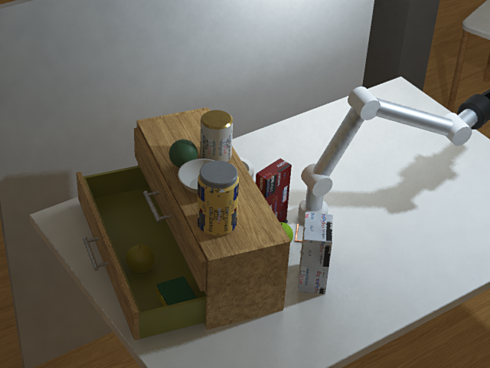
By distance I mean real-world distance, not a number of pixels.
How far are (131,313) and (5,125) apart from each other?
2.200 feet

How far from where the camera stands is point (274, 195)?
237.7 centimetres

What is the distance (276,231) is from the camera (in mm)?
2125

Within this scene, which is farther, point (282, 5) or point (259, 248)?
point (282, 5)

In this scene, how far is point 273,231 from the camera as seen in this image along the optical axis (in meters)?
2.126

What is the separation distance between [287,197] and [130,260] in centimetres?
42.9

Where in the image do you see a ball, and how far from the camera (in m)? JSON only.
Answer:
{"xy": [182, 152], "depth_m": 2.237}

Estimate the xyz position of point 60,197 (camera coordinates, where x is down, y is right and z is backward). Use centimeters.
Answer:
(3.7, -50.8, -272.0)

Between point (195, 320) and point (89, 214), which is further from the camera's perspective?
point (89, 214)

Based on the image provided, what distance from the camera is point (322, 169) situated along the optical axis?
2383mm

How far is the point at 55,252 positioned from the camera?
2.369 meters

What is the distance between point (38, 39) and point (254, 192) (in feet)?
2.172

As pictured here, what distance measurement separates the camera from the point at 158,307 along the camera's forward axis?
7.248 ft

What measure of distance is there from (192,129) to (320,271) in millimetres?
475

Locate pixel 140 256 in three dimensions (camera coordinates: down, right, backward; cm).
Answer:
(16.5, -23.9, -225.2)

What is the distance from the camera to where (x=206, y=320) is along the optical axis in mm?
2164

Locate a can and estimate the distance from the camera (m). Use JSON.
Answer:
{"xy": [216, 136], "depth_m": 2.238}

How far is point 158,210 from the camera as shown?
2.466m

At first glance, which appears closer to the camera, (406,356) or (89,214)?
(89,214)
